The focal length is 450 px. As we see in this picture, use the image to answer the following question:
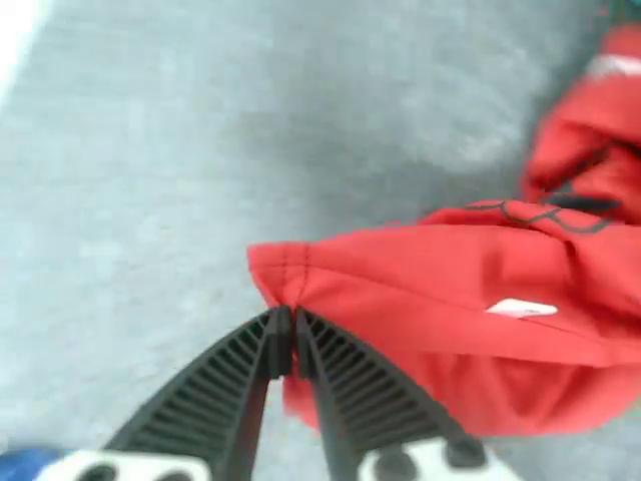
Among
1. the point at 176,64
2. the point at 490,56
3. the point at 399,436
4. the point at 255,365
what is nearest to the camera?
the point at 399,436

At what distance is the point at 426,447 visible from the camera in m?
0.076

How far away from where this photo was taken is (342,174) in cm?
27.9

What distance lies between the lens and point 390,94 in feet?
0.899

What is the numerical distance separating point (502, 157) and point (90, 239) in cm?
27.3

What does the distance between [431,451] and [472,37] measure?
0.254m

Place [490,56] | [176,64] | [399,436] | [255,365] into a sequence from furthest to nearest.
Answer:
1. [176,64]
2. [490,56]
3. [255,365]
4. [399,436]

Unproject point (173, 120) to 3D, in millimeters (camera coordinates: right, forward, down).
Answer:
(-97, 304, -81)

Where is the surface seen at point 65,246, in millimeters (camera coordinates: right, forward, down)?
(-178, 319, 3)

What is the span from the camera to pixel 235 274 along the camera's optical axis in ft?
0.957

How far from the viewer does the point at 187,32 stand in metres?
0.303

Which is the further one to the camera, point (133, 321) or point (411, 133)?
point (133, 321)

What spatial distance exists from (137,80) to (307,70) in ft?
0.393

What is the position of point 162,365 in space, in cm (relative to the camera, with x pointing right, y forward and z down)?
(-10.3, 30.0, 8.2)

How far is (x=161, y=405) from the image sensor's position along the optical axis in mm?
90

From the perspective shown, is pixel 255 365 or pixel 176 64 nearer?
pixel 255 365

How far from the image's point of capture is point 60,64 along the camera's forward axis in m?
0.323

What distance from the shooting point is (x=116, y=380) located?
1.006 ft

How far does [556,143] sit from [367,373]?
0.182 metres

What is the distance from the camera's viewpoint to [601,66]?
235mm

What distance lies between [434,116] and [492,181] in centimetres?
5.1

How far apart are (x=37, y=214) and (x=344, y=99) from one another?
0.761 feet

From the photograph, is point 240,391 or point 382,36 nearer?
point 240,391
